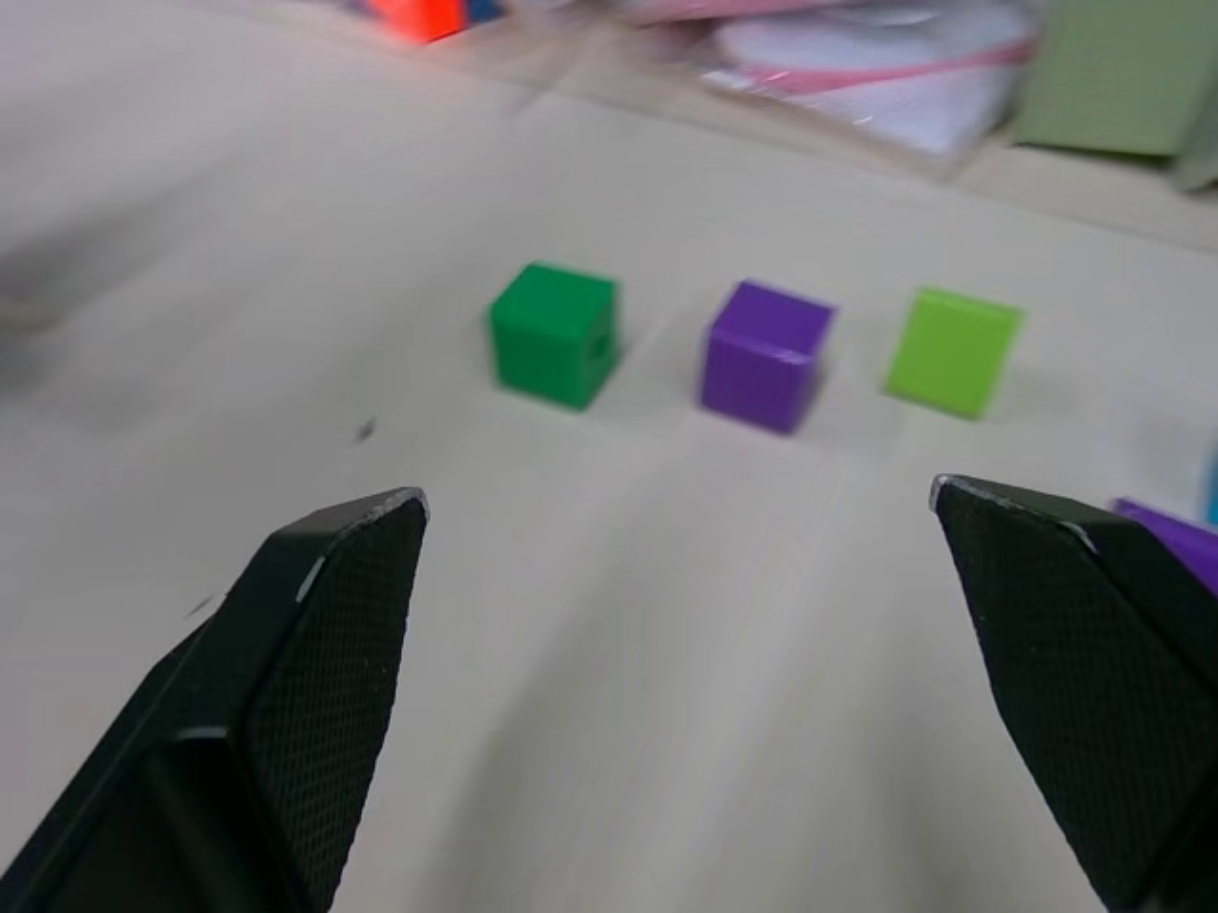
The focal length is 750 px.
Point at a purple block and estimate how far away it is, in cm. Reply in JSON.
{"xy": [1194, 546], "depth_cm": 14.8}
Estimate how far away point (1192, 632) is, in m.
0.062
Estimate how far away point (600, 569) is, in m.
0.187
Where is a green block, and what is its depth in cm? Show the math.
Pixel: (552, 324)
Opposite edges: (538, 394), (569, 270)
Size in the image = sqrt((569 - 538)^2 + (394 - 270)^2) = 128 px
Real size: about 3.9 cm
Distance from the camera = focal length * real size / size in the image = 750 * 3.9 / 128 = 22.9 cm
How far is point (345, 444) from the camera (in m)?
0.221
